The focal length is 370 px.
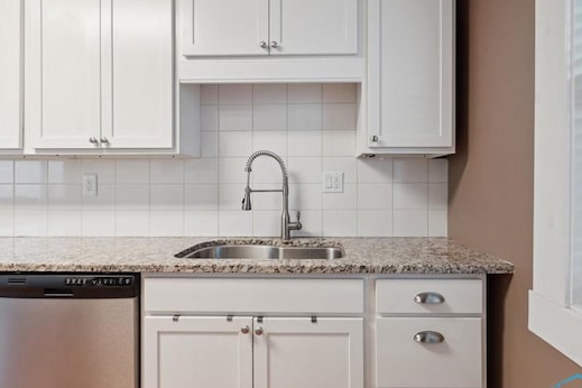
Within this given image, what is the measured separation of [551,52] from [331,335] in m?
1.14

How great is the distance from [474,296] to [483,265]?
0.13 m

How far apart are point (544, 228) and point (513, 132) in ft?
1.22

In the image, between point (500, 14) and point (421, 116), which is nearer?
point (500, 14)

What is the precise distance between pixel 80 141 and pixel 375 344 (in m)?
1.55

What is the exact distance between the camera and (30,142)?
70.8 inches

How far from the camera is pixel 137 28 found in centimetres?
172

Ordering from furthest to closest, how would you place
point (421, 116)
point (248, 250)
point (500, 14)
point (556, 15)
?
point (248, 250)
point (421, 116)
point (500, 14)
point (556, 15)

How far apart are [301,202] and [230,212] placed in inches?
15.3

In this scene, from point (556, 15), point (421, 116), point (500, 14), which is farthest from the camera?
point (421, 116)

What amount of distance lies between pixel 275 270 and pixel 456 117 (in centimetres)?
114

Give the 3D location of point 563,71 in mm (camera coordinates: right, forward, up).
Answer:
(706, 918, 318)

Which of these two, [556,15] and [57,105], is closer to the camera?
[556,15]

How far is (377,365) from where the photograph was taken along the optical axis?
53.5 inches

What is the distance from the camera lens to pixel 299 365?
4.53 feet

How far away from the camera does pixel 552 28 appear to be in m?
0.96

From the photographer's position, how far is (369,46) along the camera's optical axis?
162cm

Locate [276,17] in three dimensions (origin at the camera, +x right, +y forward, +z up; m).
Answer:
(-0.06, 1.65, 0.78)

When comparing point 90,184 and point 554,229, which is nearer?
point 554,229

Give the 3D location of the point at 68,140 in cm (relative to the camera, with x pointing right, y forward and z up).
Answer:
(-101, 178, 24)

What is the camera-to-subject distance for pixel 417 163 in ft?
6.40

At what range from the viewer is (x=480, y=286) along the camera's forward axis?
51.9 inches

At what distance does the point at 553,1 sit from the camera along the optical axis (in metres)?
0.95
